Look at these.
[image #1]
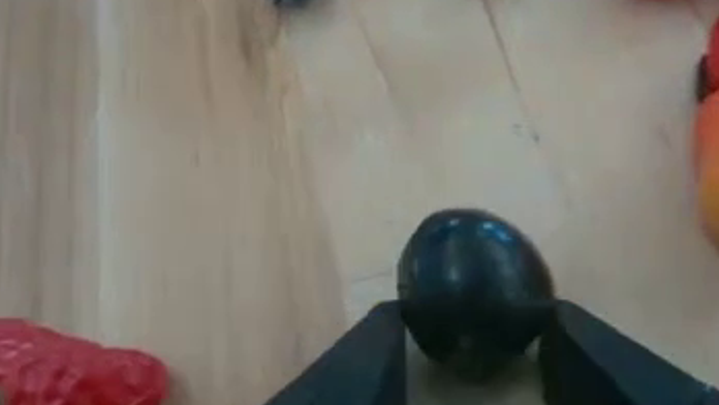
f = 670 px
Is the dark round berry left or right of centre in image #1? right
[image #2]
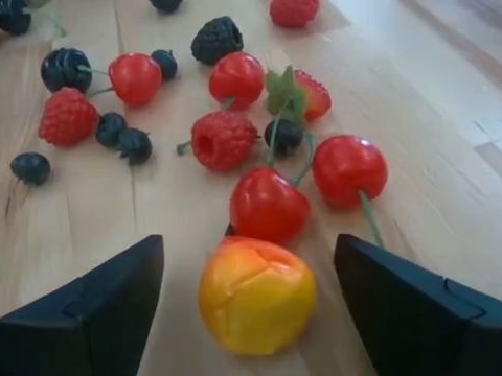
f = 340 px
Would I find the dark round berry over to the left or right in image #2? left
